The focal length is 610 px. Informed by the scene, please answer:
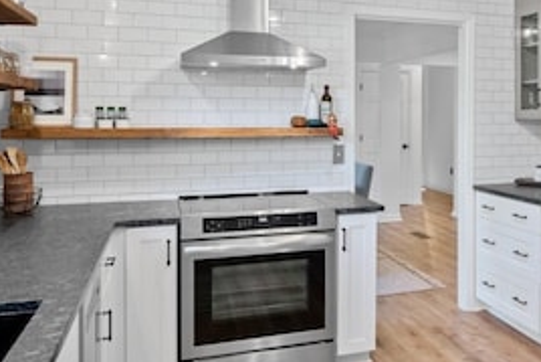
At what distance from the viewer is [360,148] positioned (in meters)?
7.96

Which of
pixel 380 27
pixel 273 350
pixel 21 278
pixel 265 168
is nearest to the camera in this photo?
pixel 21 278

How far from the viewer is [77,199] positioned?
375 cm

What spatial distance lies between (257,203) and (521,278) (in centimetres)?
169

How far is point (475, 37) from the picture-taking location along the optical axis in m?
4.09

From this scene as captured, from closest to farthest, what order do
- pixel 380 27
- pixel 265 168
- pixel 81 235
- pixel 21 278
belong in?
pixel 21 278, pixel 81 235, pixel 265 168, pixel 380 27

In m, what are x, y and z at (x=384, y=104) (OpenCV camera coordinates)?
(1.54, -1.03, 8.03)

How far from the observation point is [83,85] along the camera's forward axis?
3.71 m

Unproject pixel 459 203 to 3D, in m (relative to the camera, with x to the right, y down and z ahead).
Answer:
(1.38, 0.17, 4.30)

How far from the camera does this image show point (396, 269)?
5412 millimetres

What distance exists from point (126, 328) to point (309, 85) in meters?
1.70

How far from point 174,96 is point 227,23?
533 mm

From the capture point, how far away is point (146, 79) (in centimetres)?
375

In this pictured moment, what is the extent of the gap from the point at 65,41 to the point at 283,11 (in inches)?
48.2

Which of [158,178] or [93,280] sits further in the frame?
[158,178]

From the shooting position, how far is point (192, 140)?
12.5 ft

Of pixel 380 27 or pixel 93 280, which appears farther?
pixel 380 27

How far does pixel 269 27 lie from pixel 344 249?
1449 mm

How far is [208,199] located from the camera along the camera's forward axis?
3757 millimetres

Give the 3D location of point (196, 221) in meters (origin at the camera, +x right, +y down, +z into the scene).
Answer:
(-0.33, 0.18, 3.14)

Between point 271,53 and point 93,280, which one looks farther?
point 271,53

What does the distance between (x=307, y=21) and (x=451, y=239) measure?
3.65 m

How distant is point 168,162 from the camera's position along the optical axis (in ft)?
12.5
